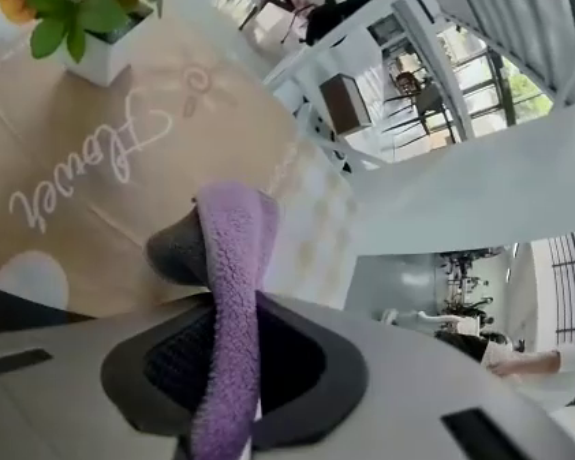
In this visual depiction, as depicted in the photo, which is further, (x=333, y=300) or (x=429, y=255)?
(x=429, y=255)

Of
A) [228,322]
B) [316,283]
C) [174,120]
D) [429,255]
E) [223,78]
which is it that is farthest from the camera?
[429,255]

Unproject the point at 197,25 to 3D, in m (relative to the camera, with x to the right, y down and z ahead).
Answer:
(-0.111, -0.282, 0.182)

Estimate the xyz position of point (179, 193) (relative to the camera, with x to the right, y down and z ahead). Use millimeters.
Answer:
(-99, -32, 171)

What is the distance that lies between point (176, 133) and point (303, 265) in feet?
0.738

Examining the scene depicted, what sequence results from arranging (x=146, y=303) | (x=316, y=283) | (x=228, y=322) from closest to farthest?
(x=228, y=322)
(x=146, y=303)
(x=316, y=283)

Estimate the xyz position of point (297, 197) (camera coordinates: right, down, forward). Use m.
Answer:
(0.014, -0.045, 0.285)

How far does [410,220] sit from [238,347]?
0.658 m

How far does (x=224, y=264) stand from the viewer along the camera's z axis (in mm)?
97

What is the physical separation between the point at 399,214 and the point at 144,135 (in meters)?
0.665

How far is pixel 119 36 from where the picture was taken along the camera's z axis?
0.078 m

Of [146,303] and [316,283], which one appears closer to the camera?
[146,303]

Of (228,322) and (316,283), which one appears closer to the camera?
(228,322)

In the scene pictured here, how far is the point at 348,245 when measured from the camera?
1.216ft

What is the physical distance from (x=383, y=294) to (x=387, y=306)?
0.155 m

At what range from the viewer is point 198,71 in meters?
0.186

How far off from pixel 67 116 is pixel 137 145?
7.0 centimetres

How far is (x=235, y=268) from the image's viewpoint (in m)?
0.098

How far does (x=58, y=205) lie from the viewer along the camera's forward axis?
97 millimetres

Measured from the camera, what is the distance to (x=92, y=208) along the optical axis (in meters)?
0.117

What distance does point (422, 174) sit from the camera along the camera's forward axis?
56.1 cm

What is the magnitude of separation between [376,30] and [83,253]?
4.937 meters

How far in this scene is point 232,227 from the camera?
10.6cm
